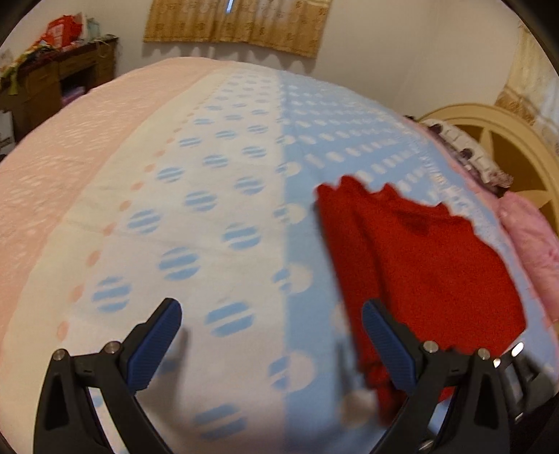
Is the separation between pixel [186, 214] and the camera under 0.09 meters?
no
Which of these is closer to the viewer: pixel [131, 86] or pixel [418, 142]?
pixel [131, 86]
How much farther than pixel [252, 263] is pixel [197, 172] from the camera?
0.055 meters
When you look at this photo, can you tell me which of the two, pixel [149, 164] or pixel [359, 413], is positioned farther away from the camera that took it?
pixel [149, 164]
how far is it pixel [418, 142] to pixel [197, 172]
0.789 meters
